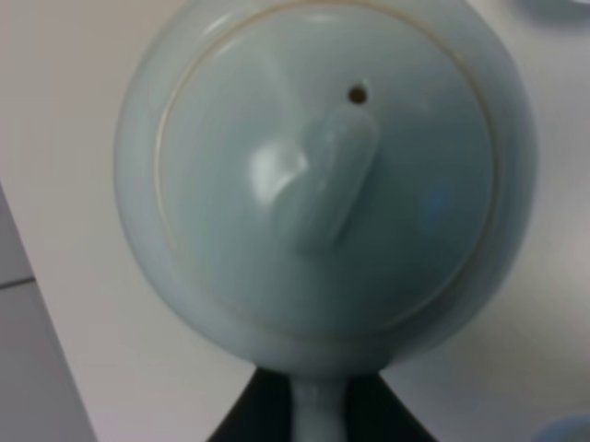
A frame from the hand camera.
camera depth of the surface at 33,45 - 13.2 inches
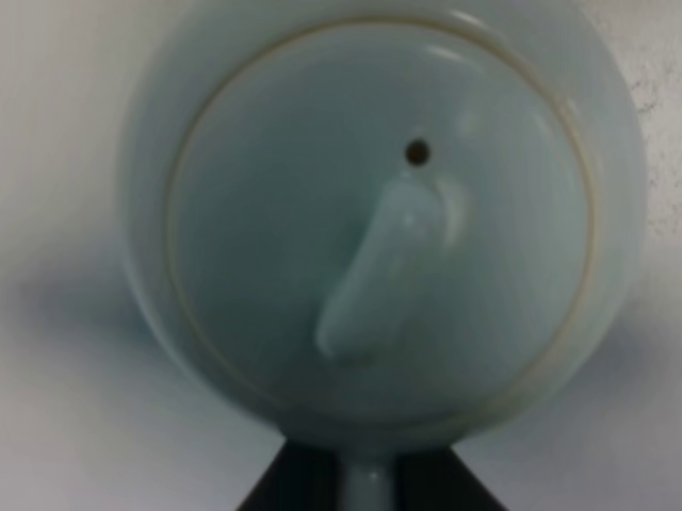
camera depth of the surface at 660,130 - 5.2 inches
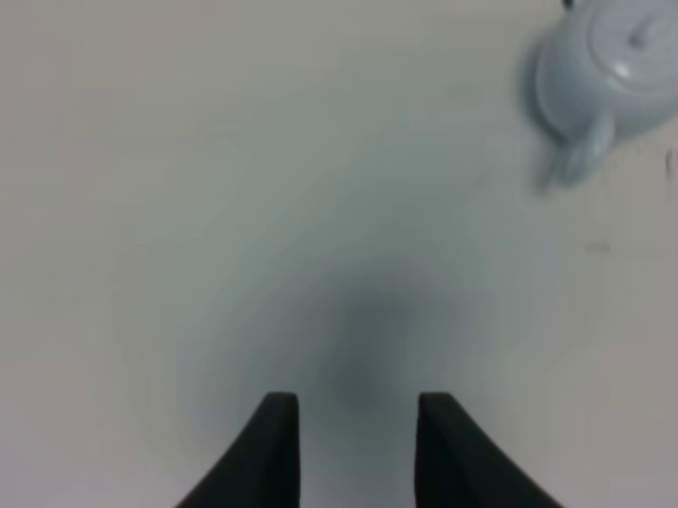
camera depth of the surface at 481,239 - 12.7 inches
